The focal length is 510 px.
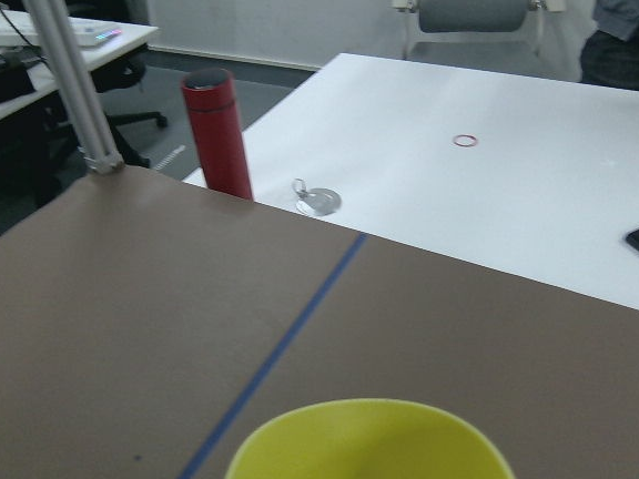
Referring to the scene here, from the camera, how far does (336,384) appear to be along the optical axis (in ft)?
1.431

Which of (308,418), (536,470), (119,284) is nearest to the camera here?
(308,418)

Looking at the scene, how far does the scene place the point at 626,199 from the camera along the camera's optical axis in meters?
0.686

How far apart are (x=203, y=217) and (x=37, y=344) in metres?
0.225

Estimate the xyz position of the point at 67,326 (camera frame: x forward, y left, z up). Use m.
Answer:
(0.513, 0.250, -0.086)

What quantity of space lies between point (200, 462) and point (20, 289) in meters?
0.307

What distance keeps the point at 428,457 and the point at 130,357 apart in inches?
15.23

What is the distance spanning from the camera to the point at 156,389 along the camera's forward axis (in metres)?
0.447

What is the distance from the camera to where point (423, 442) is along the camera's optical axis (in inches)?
5.99

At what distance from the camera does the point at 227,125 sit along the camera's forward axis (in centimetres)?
62.5

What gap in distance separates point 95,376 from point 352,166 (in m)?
0.471

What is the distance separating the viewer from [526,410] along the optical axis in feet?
1.321

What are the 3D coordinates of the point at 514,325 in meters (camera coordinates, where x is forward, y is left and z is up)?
(0.466, -0.177, -0.078)

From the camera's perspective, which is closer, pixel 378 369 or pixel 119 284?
pixel 378 369

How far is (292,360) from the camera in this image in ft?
1.503

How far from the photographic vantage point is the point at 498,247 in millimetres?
613

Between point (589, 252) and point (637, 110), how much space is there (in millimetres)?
400

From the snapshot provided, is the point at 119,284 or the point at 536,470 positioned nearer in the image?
the point at 536,470

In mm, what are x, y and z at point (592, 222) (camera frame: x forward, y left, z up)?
(653, -349, 22)

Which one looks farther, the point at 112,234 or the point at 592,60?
the point at 592,60

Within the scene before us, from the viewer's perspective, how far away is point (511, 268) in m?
0.579

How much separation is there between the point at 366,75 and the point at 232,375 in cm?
73.0

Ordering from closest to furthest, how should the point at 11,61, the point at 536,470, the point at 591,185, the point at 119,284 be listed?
the point at 536,470, the point at 119,284, the point at 591,185, the point at 11,61
